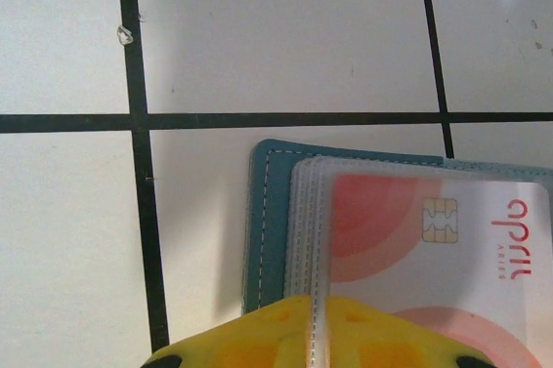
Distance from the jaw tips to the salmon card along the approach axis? 1.3cm.
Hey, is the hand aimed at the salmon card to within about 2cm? no
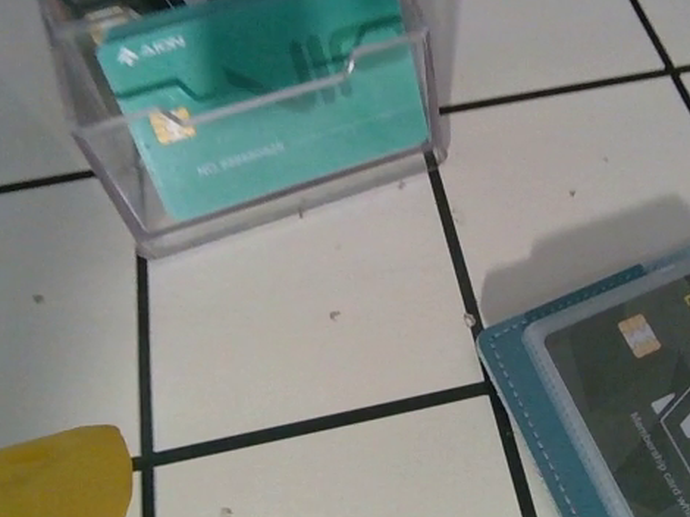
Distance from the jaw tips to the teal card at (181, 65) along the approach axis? 10.1cm.
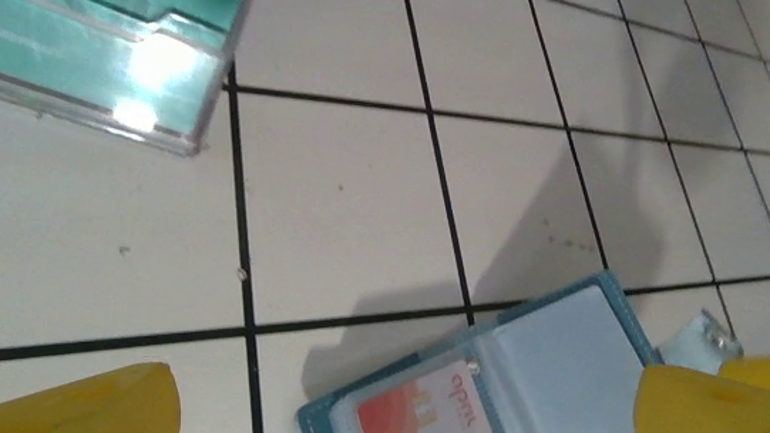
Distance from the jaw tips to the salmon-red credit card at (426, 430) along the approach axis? 8.2cm.
